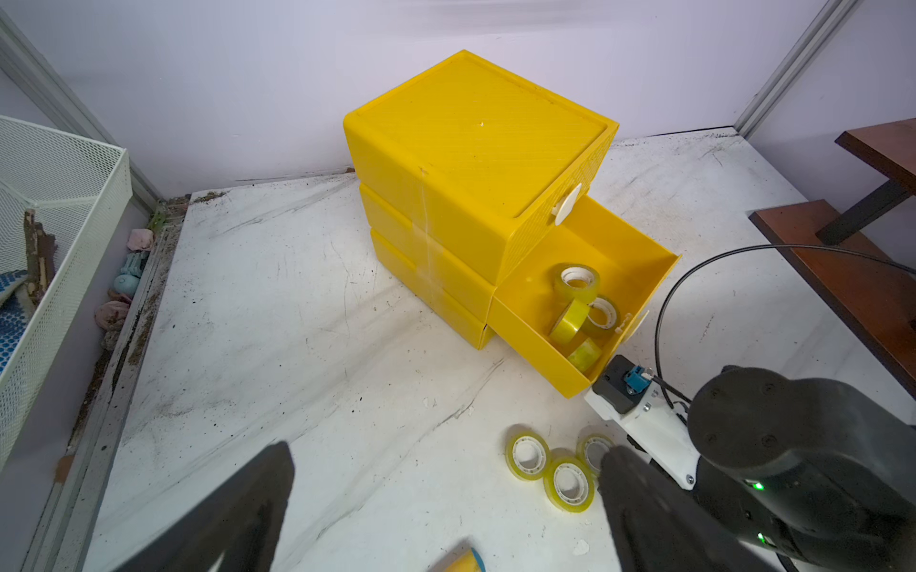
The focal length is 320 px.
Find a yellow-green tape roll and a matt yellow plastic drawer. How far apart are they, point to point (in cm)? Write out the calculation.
Yellow-green tape roll: at (526, 447), depth: about 37.0 cm
Matt yellow plastic drawer: at (472, 148), depth: about 29.6 cm
Offset in the image plane: about 30.2 cm
Depth offset = 37.0 - 29.6 = 7.4 cm
Total distance = sqrt(offset in the image plane^2 + depth offset^2) = sqrt(30.2^2 + 7.4^2) = 31.1 cm
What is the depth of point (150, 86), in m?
0.45
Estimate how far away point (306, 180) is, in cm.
59.1
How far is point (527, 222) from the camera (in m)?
0.26
